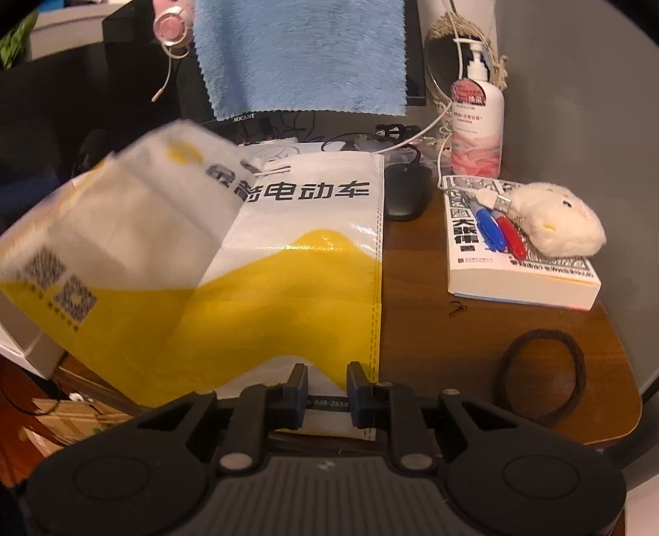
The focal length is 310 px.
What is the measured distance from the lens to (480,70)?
270 mm

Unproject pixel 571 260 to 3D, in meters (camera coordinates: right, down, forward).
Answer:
(0.186, -0.029, 0.178)

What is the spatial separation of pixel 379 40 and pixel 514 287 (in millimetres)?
409

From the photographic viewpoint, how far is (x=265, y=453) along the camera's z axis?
6.0 cm

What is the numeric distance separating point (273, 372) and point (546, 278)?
0.20 meters

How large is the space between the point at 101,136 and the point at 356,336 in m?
0.61

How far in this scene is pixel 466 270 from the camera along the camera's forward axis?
7.72 inches

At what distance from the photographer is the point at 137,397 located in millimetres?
170

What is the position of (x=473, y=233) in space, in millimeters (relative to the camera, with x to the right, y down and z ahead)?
(115, -51, 221)

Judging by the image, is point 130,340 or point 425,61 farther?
point 425,61

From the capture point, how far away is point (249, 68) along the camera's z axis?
1.256 feet

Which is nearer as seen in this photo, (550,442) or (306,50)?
(550,442)

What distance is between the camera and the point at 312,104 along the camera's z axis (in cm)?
42.2

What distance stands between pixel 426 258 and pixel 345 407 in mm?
149

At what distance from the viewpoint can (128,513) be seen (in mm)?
34

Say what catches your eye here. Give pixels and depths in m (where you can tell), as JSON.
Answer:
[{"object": "black mouse", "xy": [406, 190], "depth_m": 0.304}, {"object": "brown wooden table", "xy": [433, 322], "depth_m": 0.197}, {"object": "towel-draped monitor", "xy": [301, 54], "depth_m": 0.361}, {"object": "shopping bag", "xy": [305, 231], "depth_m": 0.272}, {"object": "hair tie", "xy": [544, 371]}, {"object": "pump bottle", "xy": [478, 124], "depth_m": 0.301}]

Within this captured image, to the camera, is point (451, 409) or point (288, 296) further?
point (288, 296)

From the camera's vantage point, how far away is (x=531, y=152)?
1.019 ft
